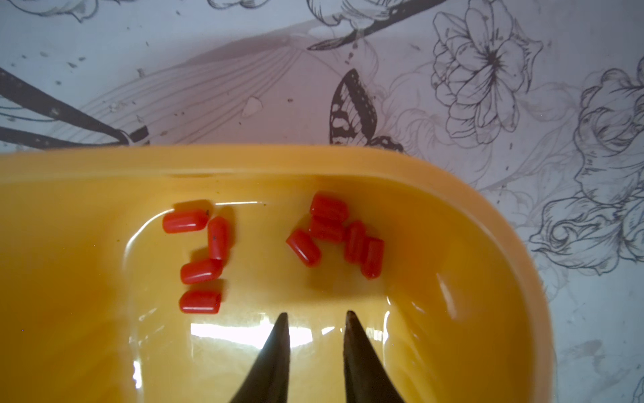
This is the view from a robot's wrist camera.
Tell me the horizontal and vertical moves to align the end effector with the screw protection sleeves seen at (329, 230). Right by 5 mm and up by 27 mm.
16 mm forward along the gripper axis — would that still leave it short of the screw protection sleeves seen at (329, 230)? Yes.
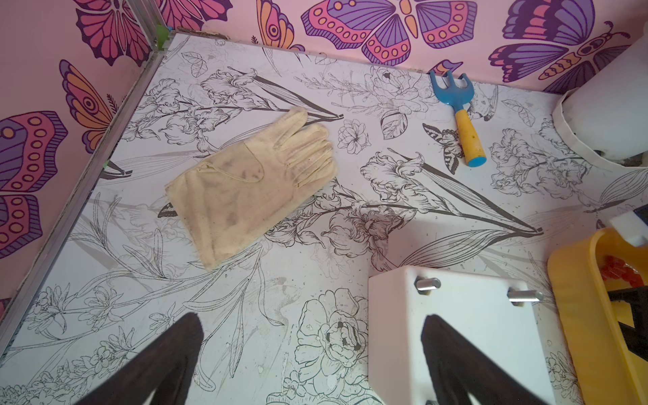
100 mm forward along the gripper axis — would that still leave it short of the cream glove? Yes.
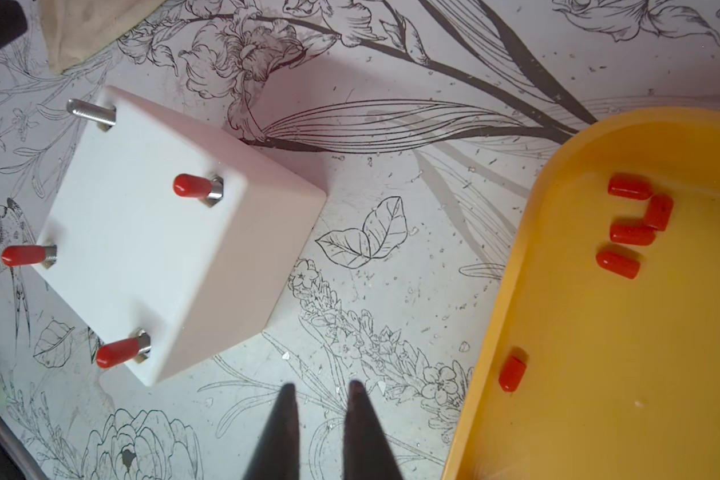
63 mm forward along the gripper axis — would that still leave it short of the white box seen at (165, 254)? Yes.
